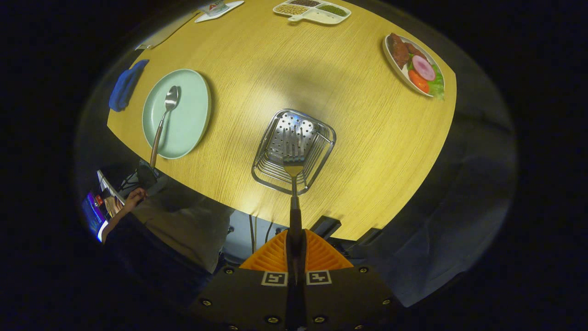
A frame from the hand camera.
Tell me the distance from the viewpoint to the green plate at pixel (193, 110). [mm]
217 millimeters

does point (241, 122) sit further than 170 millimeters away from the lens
yes

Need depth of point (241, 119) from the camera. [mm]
240 millimeters

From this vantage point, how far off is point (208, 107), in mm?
201 millimeters

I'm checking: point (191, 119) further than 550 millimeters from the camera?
no

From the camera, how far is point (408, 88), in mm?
211 millimeters

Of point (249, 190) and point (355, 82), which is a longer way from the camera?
point (249, 190)

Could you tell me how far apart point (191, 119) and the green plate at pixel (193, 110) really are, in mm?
22 millimeters

